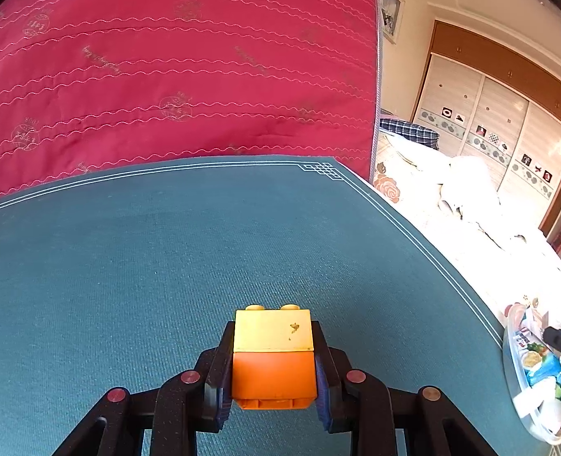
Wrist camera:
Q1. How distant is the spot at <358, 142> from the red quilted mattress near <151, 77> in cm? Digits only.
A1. 59.9

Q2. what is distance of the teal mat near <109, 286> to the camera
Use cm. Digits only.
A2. 17.7

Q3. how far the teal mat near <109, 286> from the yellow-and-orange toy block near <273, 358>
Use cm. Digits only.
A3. 16.8

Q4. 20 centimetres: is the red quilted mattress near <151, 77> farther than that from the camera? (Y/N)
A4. Y

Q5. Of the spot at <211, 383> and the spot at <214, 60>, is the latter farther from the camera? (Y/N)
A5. Y

